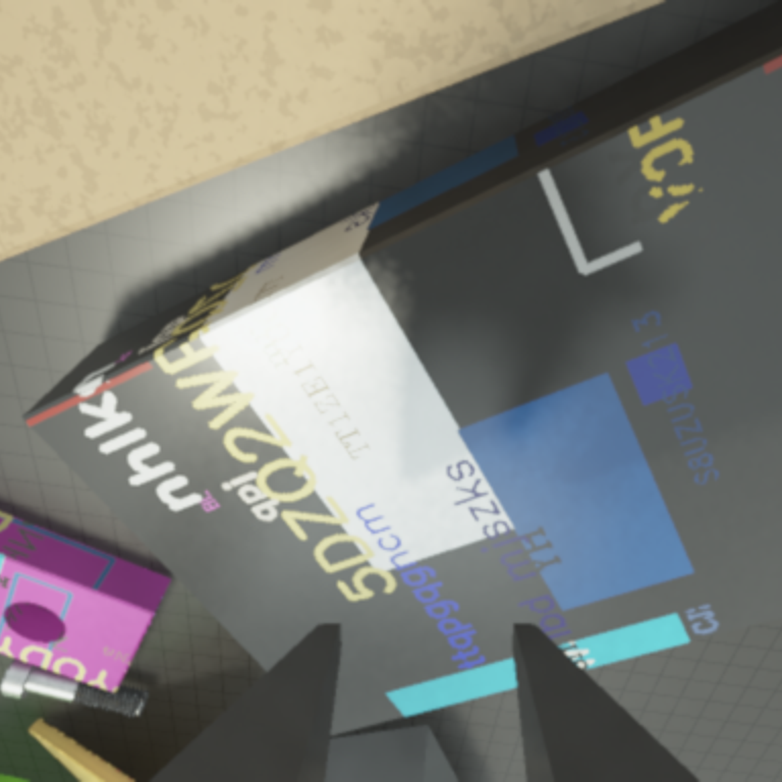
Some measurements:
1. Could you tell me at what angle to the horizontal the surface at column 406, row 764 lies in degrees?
90°
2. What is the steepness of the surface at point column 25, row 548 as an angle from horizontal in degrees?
90°
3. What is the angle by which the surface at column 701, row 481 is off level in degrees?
0°
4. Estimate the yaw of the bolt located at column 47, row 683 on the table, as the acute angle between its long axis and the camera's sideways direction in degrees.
17°
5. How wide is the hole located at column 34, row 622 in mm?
16 mm
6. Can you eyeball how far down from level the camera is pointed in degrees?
58°
